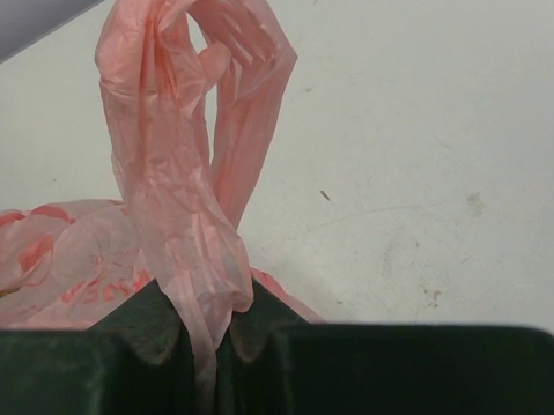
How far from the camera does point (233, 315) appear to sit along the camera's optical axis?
0.293 ft

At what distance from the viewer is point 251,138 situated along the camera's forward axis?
0.10m

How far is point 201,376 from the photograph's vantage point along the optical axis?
0.275 feet

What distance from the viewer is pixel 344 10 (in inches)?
22.61

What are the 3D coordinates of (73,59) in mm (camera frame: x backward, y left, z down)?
(-569, 243, -177)

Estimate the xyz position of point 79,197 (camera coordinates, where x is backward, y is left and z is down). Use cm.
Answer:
(-48.7, 20.0, -1.0)

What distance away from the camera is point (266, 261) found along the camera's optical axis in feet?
1.47

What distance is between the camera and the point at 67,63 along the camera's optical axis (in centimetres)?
56.8

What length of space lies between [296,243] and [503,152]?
0.21 m

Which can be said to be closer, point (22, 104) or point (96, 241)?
point (96, 241)

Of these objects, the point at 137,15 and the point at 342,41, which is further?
the point at 342,41

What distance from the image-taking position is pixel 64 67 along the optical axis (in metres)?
0.56

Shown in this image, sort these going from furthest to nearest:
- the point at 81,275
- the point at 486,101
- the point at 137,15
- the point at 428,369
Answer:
1. the point at 486,101
2. the point at 81,275
3. the point at 137,15
4. the point at 428,369

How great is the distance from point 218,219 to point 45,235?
24.9 centimetres

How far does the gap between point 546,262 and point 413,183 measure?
0.400 feet

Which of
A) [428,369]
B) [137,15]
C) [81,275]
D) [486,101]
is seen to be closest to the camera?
[428,369]

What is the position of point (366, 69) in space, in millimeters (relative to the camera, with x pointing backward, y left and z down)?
(-536, -92, -145)

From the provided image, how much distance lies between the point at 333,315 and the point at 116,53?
0.37 meters

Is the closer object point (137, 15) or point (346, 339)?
point (346, 339)

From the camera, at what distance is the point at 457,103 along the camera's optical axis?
1.673 ft

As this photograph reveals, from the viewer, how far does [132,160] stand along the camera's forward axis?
0.08 m

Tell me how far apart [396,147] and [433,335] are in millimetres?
472

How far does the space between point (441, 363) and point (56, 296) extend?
0.903 feet
